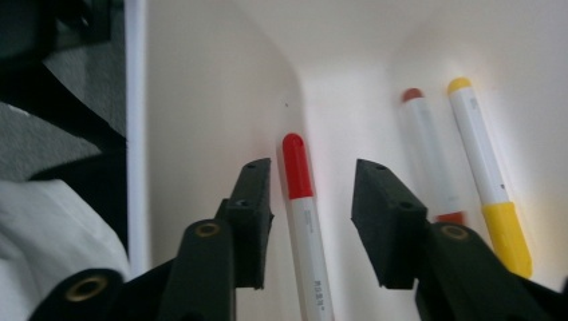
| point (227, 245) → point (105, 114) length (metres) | 1.196 |
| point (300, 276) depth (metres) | 0.189 |
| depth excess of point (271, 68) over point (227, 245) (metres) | 0.133 |
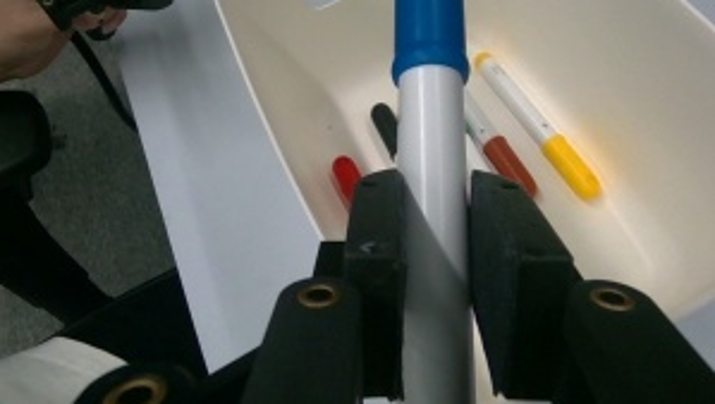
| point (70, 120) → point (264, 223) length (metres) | 1.257 |
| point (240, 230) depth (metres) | 0.373 |
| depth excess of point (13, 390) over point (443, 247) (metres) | 0.331 |
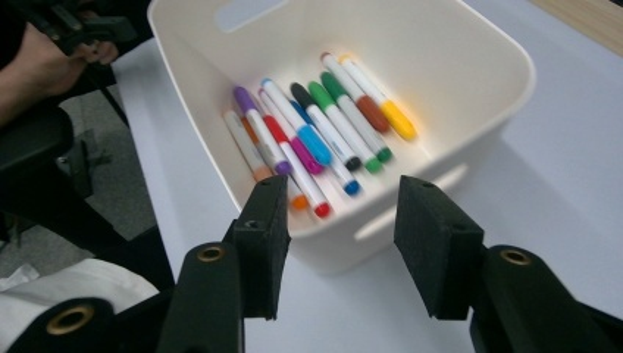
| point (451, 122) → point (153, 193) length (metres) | 0.314 |
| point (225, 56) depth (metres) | 0.337 |
